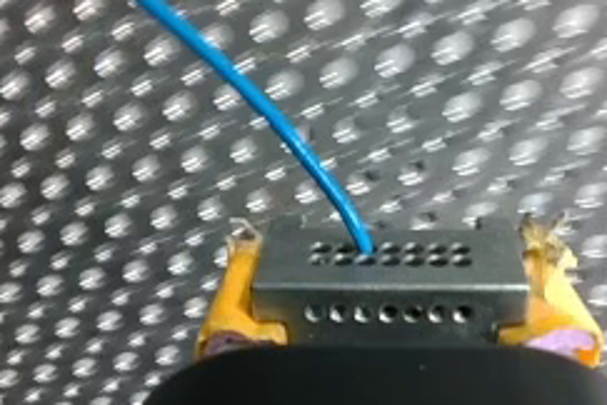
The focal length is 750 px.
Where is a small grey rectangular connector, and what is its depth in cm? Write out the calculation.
Pixel: (435, 291)
Edge pixels: (256, 280), (528, 283)
Size in the image = √((528 − 256)² + (283 − 280)²) = 272 px
Actual size ≈ 4.3 cm
Distance = focal length × actual size / size in the image = 750 × 4.3 / 272 = 11.9 cm
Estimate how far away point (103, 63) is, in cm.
27.1
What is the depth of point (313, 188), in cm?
28.0
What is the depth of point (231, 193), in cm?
28.5
